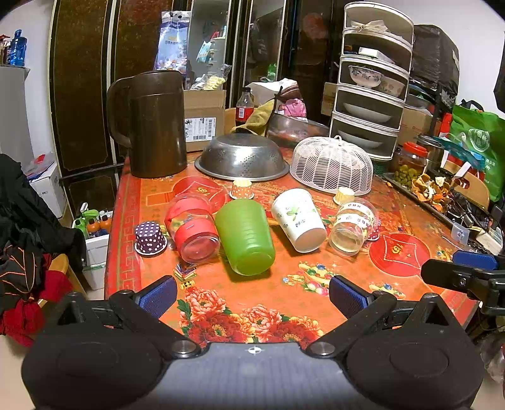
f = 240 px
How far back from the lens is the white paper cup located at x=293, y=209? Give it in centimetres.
around 32.5 centimetres
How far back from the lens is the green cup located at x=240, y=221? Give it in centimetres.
around 28.1 centimetres
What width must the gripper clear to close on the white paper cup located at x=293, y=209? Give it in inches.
around 2.2 inches
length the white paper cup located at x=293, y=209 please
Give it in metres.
around 0.094 metres
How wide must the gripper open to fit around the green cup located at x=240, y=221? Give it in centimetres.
around 5.9 centimetres
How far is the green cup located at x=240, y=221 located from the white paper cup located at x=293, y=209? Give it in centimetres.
around 8.5 centimetres
